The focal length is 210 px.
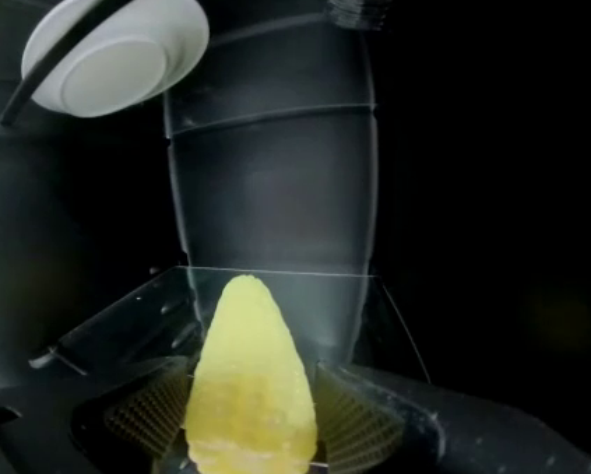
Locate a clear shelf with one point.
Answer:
[387,304]

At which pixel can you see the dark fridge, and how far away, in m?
(271, 183), 0.273 m

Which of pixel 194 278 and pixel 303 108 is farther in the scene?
pixel 194 278

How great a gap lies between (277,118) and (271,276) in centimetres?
21.1

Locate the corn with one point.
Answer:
[247,372]

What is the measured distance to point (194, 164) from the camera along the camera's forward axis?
0.910 ft

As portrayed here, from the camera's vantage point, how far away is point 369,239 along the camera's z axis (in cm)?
26.9

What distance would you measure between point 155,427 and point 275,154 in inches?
10.99

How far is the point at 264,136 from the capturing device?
259 millimetres

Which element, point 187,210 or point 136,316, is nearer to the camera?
point 136,316

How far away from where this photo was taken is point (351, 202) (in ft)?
0.87

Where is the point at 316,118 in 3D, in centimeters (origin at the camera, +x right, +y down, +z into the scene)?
(2.9, -14.4, 24.6)

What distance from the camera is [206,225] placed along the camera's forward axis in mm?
296

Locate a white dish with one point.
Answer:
(120, 52)

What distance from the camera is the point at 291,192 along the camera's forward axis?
27.2 centimetres

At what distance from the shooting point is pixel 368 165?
0.823 ft

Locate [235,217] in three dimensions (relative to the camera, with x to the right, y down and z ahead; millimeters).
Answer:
(-84, -29, 289)

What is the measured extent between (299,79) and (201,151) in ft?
0.53

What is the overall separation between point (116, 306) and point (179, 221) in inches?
6.25

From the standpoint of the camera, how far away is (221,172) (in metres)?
0.28
